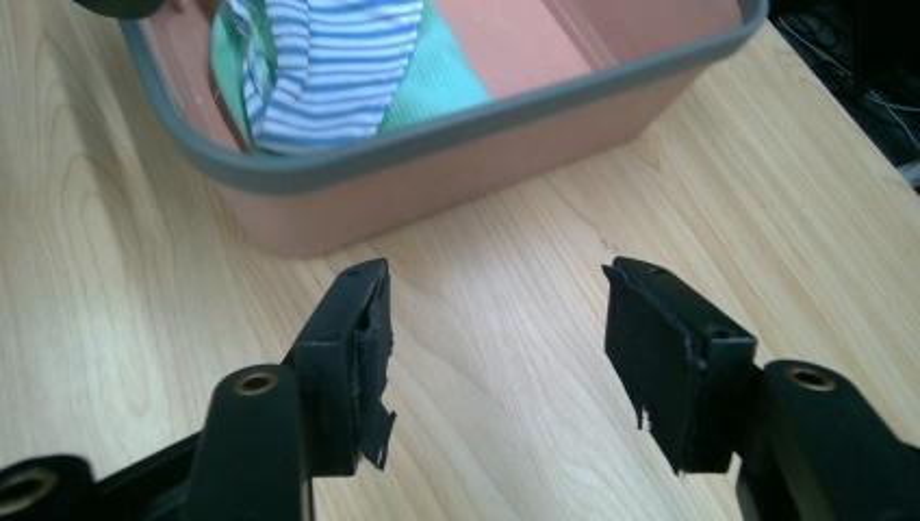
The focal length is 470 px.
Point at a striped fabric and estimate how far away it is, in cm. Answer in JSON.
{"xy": [317, 103], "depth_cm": 22.7}
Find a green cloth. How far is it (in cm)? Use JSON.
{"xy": [441, 90], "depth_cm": 24.0}
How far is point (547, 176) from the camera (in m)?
0.269
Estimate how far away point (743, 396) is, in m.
0.069
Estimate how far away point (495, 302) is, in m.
0.233
